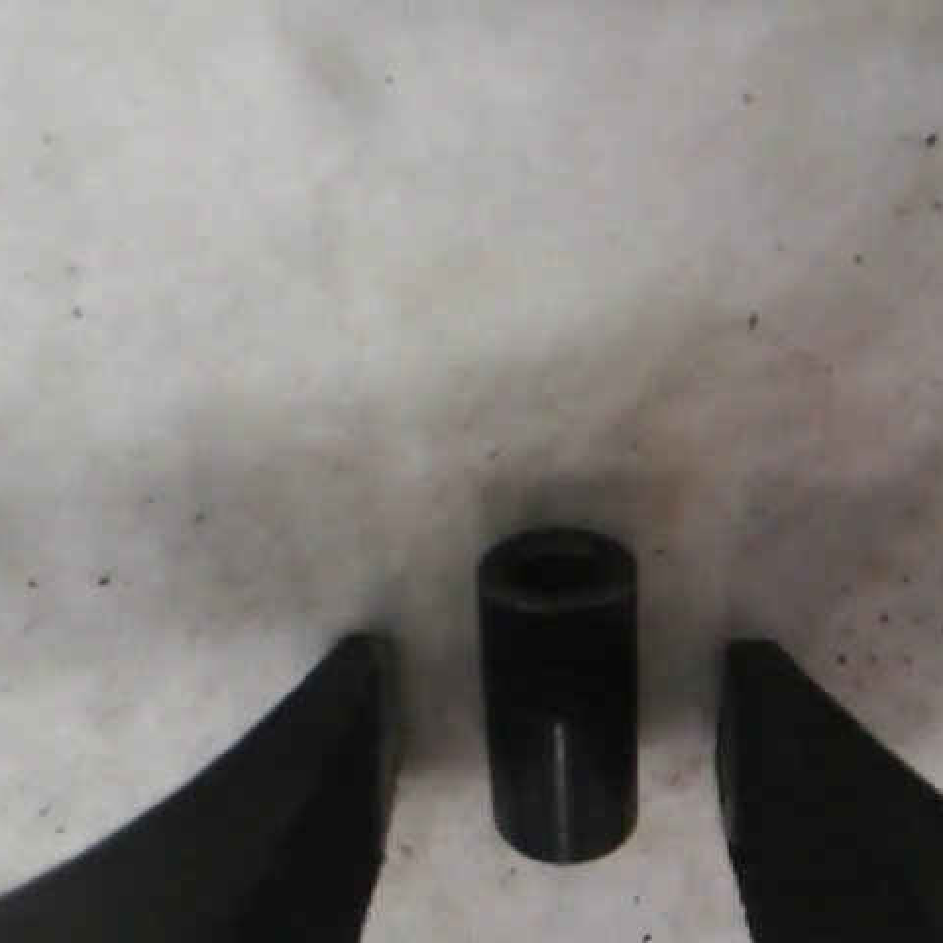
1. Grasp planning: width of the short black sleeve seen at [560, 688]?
0.017 m
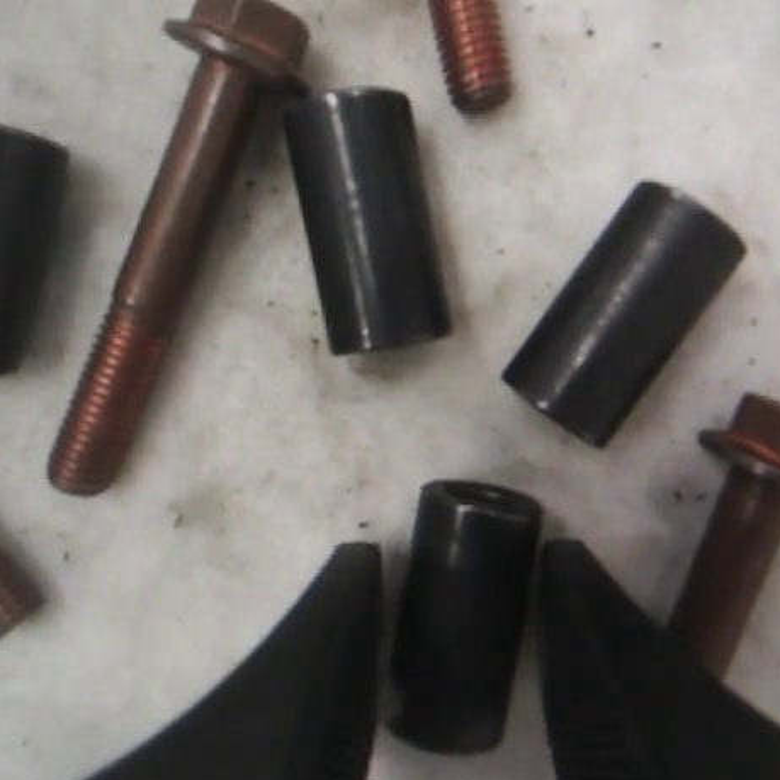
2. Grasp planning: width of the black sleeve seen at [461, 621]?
0.017 m
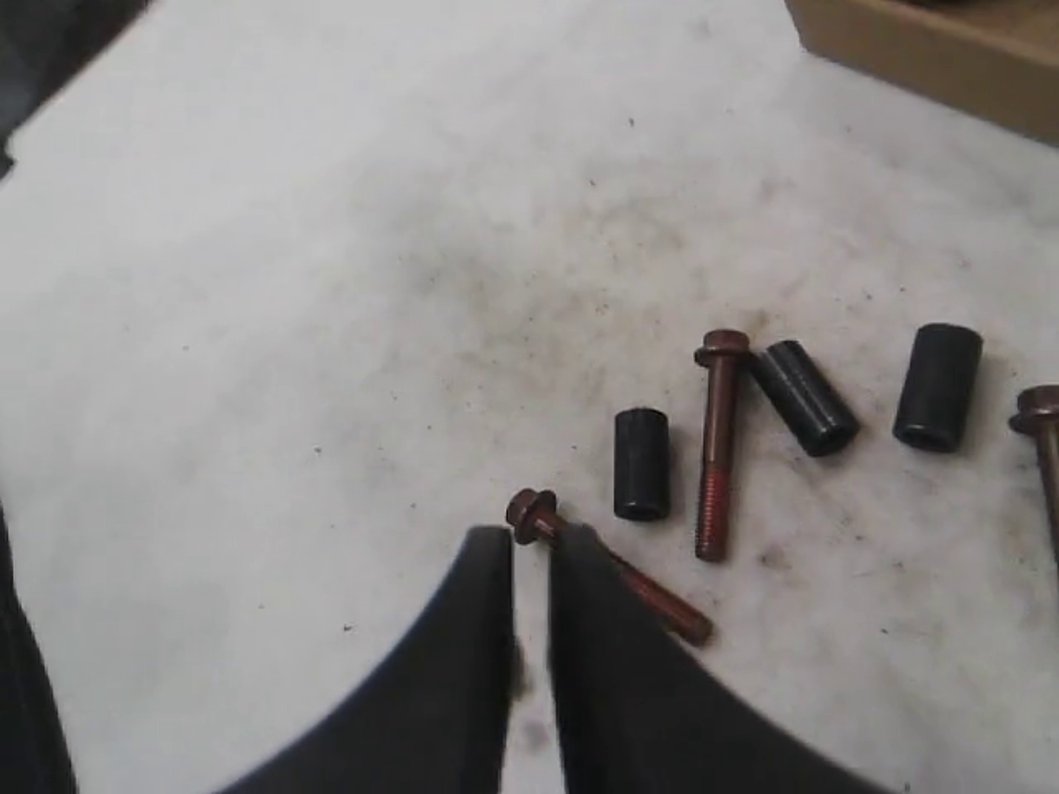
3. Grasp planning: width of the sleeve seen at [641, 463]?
0.018 m
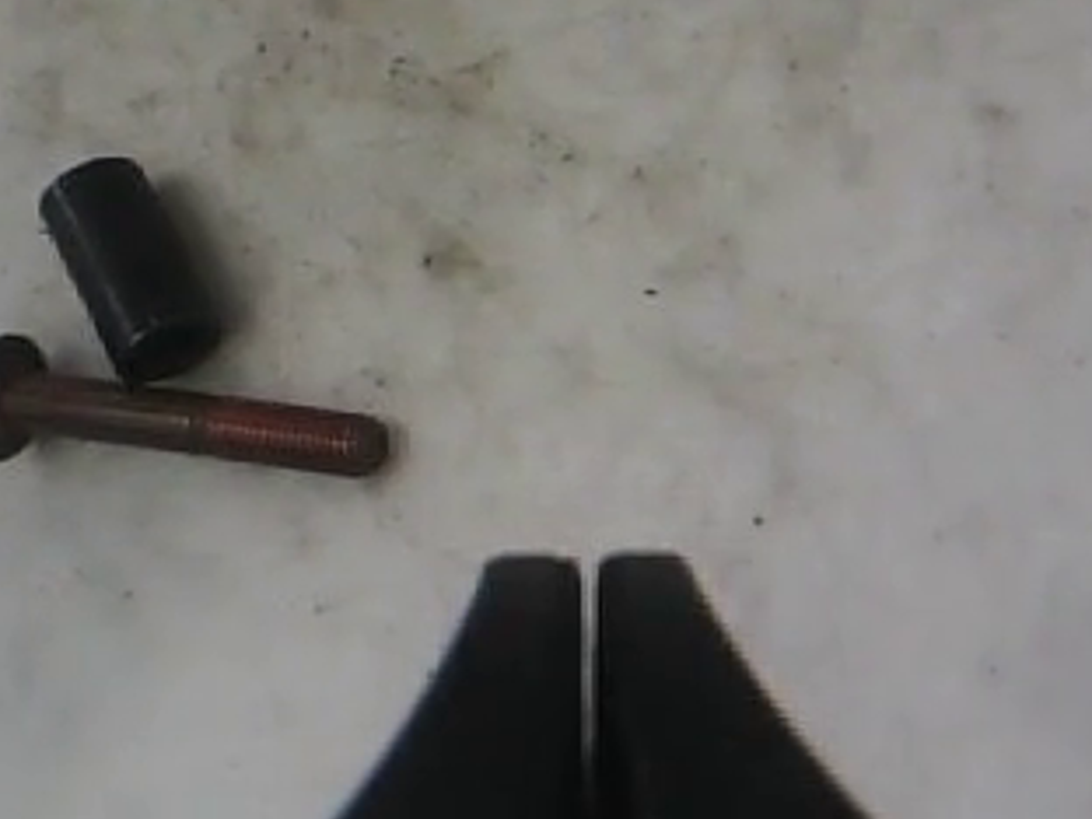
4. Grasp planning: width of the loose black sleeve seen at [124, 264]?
0.019 m
